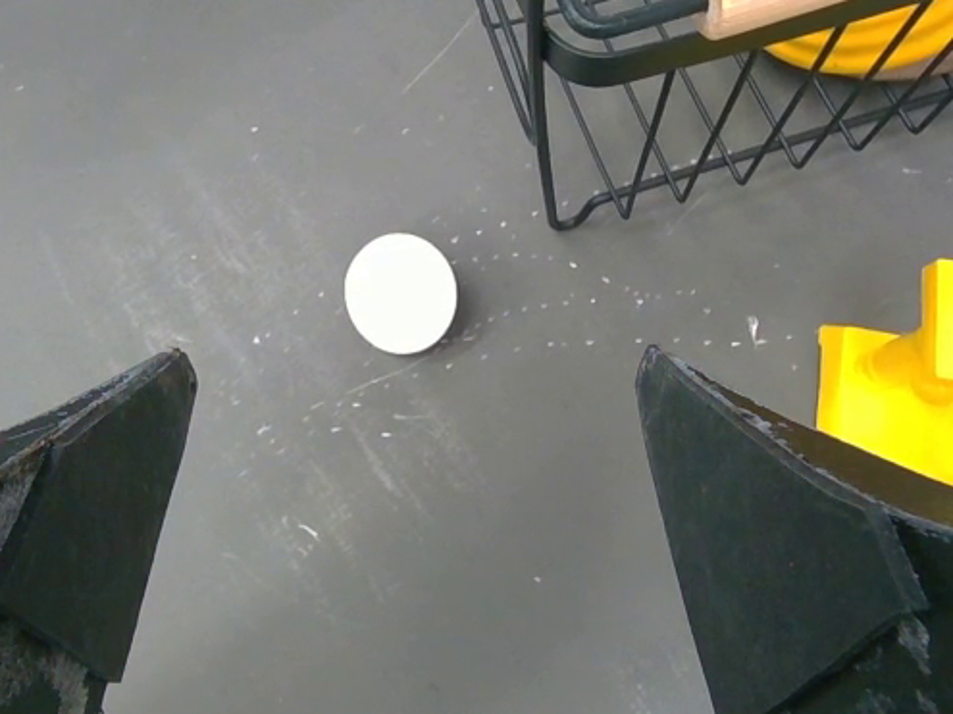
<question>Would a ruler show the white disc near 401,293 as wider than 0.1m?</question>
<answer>No</answer>
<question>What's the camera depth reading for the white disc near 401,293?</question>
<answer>It's roughly 0.332m from the lens.</answer>
